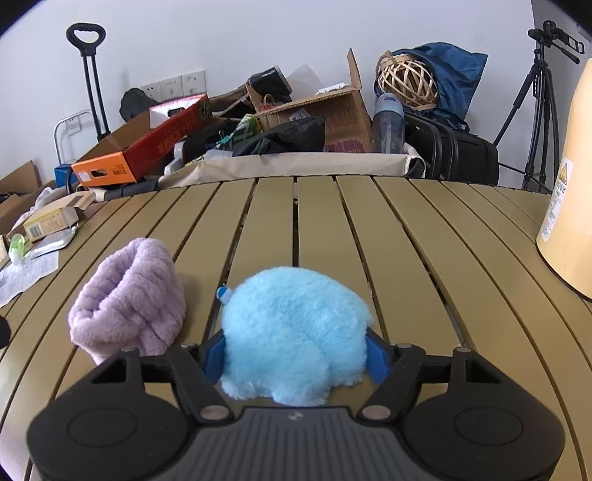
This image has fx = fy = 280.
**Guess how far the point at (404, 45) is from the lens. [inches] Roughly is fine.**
approx. 26 in

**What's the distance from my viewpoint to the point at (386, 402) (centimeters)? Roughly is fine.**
approx. 6 cm

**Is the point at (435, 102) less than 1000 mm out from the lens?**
yes

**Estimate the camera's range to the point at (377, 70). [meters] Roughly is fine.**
approx. 0.70 m

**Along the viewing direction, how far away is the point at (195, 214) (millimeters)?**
approx. 336 mm

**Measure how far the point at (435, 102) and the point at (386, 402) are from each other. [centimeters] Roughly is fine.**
approx. 90 cm

